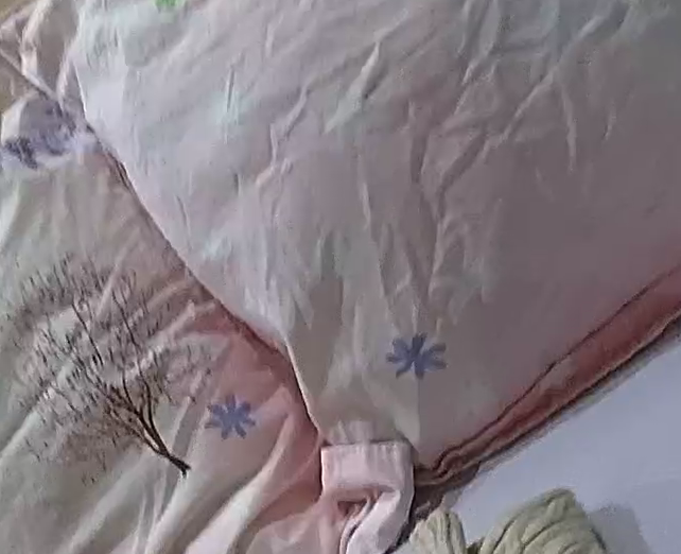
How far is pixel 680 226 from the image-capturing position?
254 mm

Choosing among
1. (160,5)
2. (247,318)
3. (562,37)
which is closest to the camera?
(562,37)

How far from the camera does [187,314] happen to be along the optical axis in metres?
0.38

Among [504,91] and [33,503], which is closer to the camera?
[504,91]

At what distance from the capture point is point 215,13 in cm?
27.6

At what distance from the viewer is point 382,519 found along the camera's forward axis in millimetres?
321

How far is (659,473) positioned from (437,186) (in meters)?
0.14

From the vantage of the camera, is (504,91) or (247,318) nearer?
(504,91)

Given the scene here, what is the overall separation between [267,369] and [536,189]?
20.1 cm

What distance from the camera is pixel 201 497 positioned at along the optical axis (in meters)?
0.35

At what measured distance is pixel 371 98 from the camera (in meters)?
0.25

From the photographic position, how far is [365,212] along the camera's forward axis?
27.0 centimetres

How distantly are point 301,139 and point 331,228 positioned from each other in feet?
0.13

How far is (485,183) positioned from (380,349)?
0.09 metres

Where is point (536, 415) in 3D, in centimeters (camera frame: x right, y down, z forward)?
(9.6, 6.6, 30.8)

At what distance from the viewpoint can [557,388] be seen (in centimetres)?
29.9

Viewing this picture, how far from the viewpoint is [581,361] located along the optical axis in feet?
0.95

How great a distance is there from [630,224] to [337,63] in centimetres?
13.5

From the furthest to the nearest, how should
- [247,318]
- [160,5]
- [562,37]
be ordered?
[247,318] > [160,5] > [562,37]

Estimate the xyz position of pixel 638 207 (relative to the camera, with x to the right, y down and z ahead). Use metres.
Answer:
(0.120, -0.033, 0.249)

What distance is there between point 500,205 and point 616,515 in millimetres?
132

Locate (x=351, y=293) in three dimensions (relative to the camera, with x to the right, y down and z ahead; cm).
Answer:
(0.5, 0.7, 28.8)
